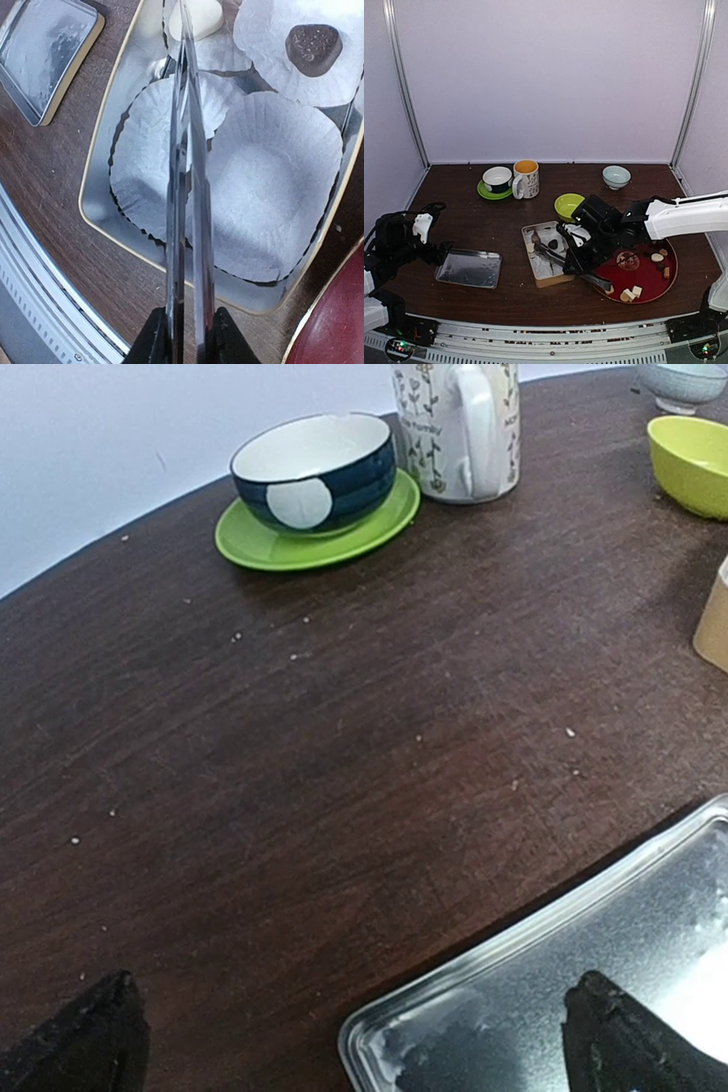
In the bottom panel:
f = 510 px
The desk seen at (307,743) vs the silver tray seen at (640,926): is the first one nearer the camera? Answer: No
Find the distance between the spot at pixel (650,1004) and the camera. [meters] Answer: Roughly 0.148 m.
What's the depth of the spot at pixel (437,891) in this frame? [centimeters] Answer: 19.3 cm or so.
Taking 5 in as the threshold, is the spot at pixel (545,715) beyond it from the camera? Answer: Yes
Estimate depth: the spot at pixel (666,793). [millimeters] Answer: 197 mm from the camera.
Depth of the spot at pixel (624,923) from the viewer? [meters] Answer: It's roughly 0.168 m from the lens.
